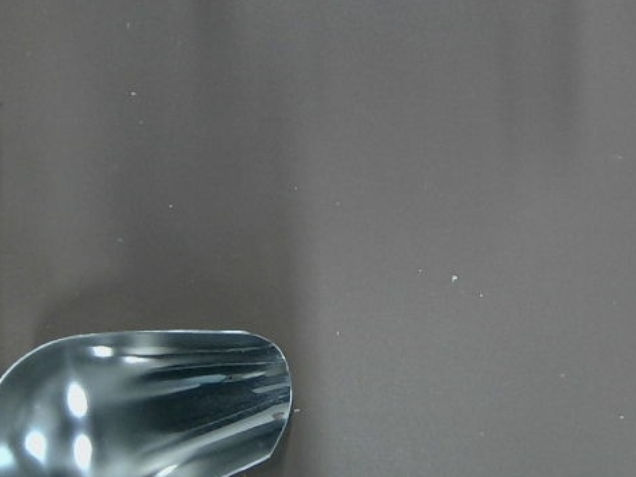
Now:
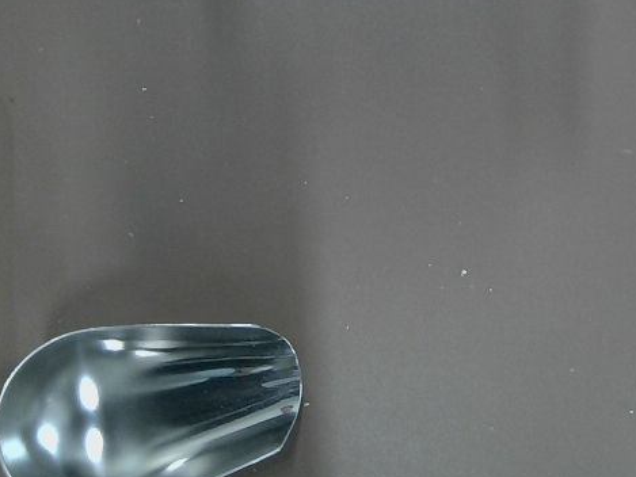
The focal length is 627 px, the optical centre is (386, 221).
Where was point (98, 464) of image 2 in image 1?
[86, 471]
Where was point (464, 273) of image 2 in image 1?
[455, 278]
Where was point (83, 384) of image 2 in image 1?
[71, 390]
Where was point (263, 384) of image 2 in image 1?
[254, 390]
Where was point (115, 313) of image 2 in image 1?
[105, 320]
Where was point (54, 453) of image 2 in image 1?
[42, 460]
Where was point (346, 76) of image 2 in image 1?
[337, 82]
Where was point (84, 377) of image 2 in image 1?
[73, 384]
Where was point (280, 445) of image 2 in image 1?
[269, 451]
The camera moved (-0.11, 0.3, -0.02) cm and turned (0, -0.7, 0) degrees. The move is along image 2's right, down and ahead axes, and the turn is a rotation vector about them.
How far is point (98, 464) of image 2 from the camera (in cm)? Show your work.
In image 1: (86, 471)
Lens distortion: small
With the camera's turn undone = (86, 471) rotated by (0, 0.7, 0) degrees = (95, 470)
Shift in y = 470 - 464 = 6 px, too small to triangulate
Depth by eye ~ 32.8 cm
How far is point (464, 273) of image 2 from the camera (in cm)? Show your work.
In image 1: (455, 278)
Lens distortion: small
With the camera's turn undone = (455, 278) rotated by (0, 0.7, 0) degrees = (463, 278)
Shift in y = 278 - 273 = 5 px, too small to triangulate
Depth by eye ~ 34.5 cm
